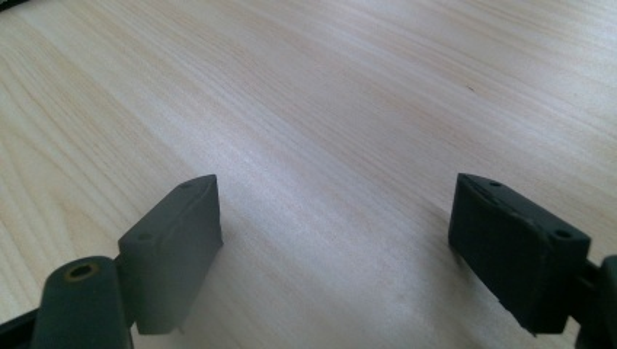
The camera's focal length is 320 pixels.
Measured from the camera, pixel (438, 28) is 15.6 cm away.
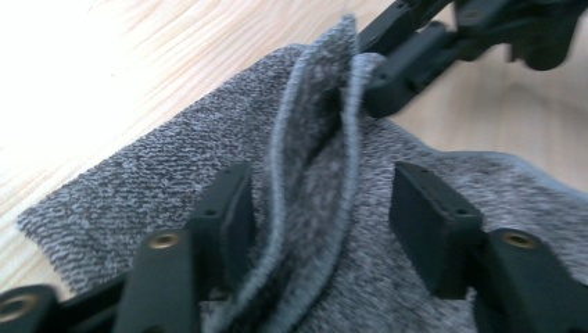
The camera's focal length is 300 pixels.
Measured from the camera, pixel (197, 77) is 17.5 cm away.
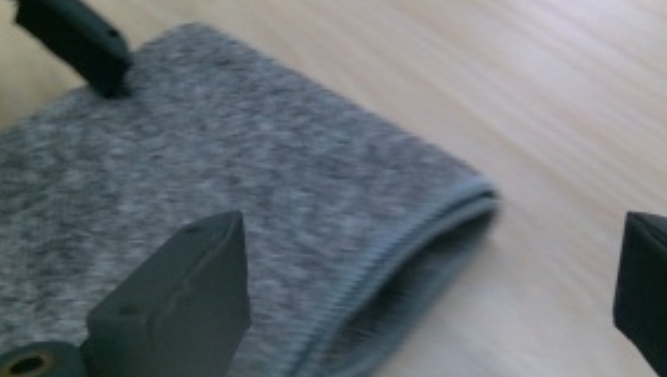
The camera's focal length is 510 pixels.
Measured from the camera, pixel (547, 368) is 13.9 cm away.
